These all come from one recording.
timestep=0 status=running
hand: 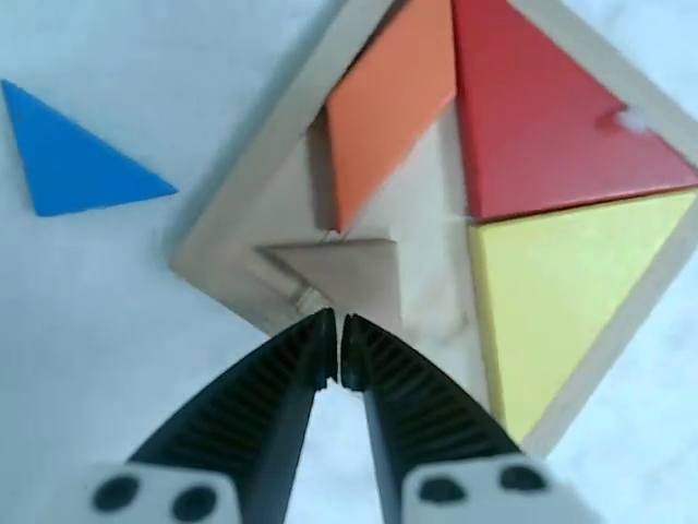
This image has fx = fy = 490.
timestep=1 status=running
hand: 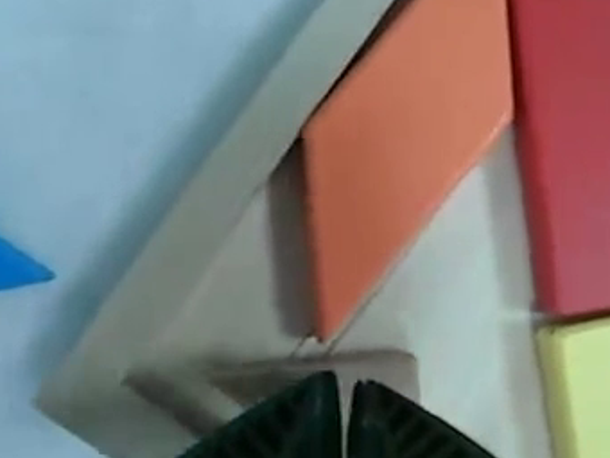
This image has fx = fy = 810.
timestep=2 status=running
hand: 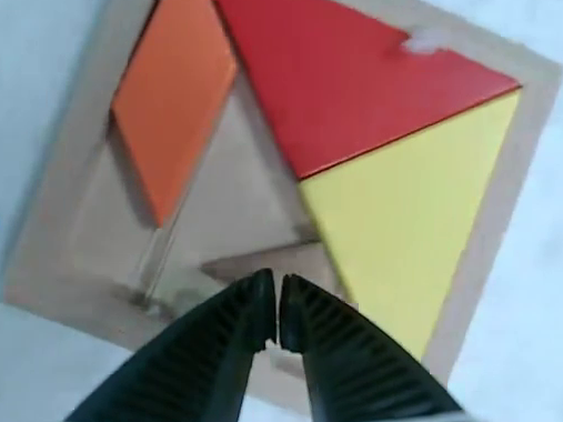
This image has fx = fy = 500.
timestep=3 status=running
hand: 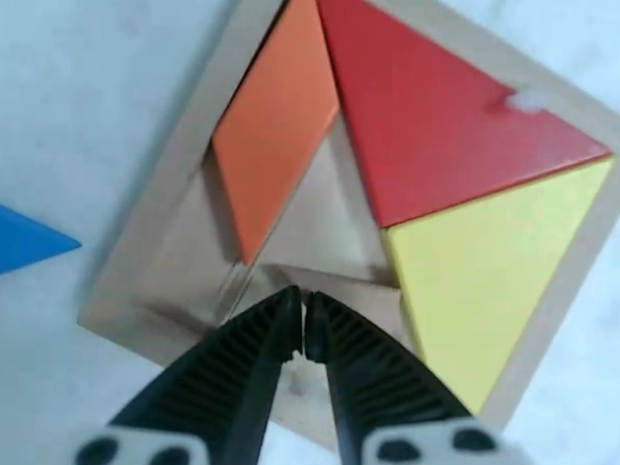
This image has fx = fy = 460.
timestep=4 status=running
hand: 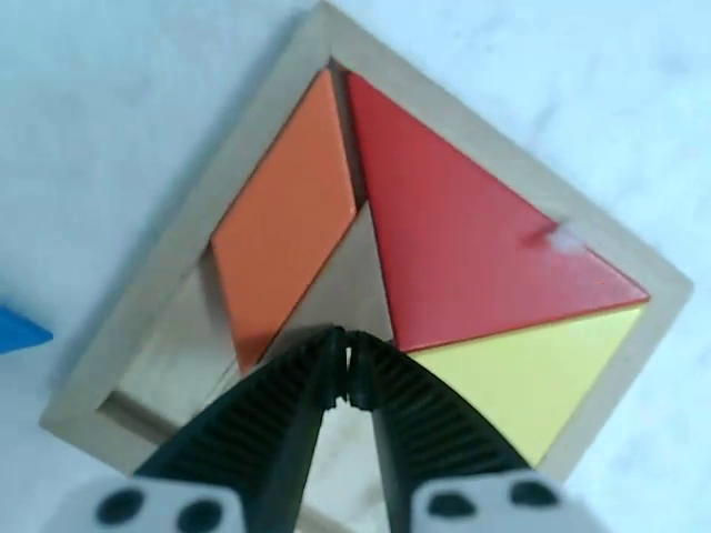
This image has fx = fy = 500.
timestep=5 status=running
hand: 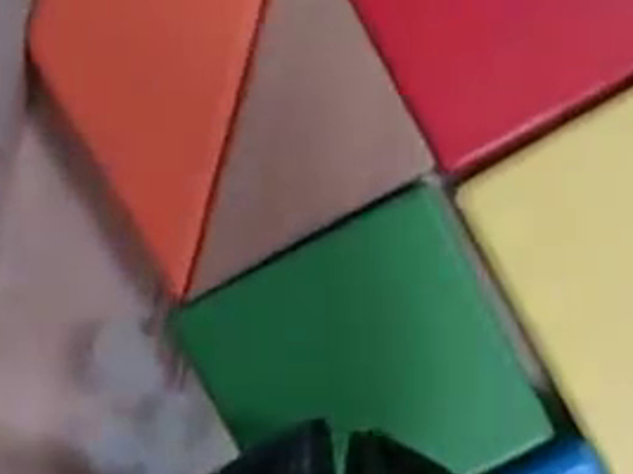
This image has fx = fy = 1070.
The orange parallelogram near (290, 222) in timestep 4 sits 114 mm from the camera.
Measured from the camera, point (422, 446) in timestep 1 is 105 mm away.
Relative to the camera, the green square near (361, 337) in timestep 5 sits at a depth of 124 mm.
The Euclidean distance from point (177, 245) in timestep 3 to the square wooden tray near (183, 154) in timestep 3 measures 25 mm.
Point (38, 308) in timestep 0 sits 130 mm from the camera.
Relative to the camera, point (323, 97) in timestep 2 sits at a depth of 131 mm.
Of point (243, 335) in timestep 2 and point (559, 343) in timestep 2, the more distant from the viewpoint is point (559, 343) in timestep 2.
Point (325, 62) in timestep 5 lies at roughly 123 mm from the camera.
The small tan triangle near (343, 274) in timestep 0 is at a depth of 135 mm.
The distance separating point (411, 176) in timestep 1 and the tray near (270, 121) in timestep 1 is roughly 24 mm.
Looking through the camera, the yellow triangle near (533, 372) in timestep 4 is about 126 mm away.
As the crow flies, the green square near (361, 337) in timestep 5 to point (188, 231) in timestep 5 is 23 mm.
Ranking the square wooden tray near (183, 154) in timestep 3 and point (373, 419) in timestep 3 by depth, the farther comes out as the square wooden tray near (183, 154) in timestep 3.
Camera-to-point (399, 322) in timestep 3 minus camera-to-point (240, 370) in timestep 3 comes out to 34 mm.
